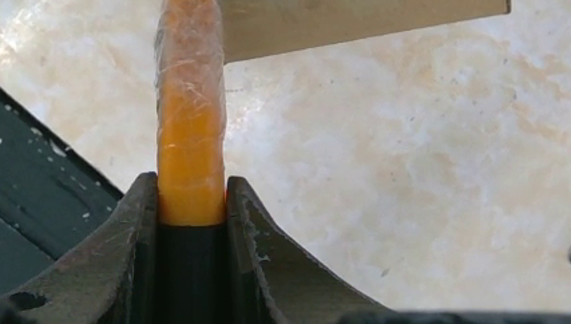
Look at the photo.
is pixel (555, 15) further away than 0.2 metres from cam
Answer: yes
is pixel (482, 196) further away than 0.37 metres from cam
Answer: yes
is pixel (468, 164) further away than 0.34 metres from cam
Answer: yes
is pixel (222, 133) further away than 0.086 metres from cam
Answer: yes
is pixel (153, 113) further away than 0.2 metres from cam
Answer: yes
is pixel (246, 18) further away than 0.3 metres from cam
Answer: no
